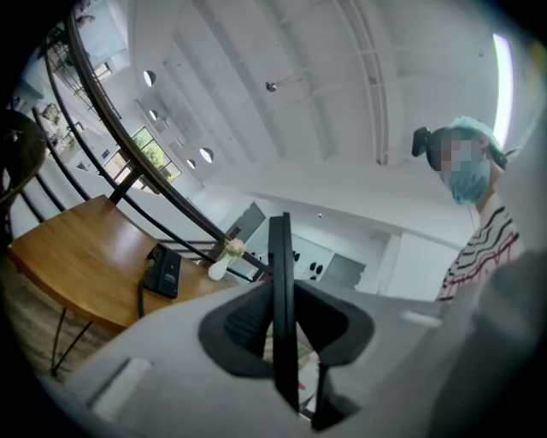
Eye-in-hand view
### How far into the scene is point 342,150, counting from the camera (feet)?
9.9 ft.

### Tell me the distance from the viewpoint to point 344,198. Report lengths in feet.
7.0 ft.

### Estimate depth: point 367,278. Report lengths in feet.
10.6 ft.

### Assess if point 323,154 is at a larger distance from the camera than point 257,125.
No.

